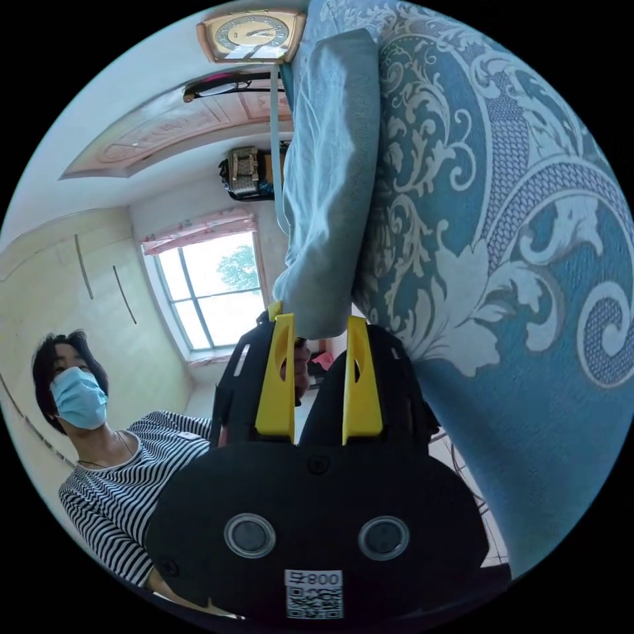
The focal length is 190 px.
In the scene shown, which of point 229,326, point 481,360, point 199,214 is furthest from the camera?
point 229,326

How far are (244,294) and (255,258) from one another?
1.050m

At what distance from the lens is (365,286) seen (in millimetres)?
284

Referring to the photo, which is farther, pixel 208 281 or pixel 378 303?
pixel 208 281

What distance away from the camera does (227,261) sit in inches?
150.00

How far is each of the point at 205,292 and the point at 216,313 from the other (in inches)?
25.56

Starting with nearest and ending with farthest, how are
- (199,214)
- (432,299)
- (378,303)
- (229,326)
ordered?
(432,299)
(378,303)
(199,214)
(229,326)

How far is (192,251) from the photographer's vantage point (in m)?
3.506

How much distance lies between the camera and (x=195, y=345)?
16.522ft

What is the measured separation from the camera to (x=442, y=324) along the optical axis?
14.1 centimetres

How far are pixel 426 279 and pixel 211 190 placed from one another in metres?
4.281

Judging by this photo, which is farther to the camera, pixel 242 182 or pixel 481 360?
pixel 242 182

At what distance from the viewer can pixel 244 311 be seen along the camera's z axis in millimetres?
4630

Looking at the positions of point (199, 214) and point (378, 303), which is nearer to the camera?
point (378, 303)

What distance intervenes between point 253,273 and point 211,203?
1.825 meters

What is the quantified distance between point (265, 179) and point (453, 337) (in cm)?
316.7

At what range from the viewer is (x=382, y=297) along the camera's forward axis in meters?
0.238

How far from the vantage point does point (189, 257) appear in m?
3.557

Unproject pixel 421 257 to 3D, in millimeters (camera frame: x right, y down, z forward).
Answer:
(98, -63, 159)

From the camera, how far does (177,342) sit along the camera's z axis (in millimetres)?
4427

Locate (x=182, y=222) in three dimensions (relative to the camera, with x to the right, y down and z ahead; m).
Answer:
(-2.886, -2.092, 2.937)

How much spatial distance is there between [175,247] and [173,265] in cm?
66.3

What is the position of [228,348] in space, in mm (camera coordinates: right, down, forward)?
(-2707, 776, 5109)
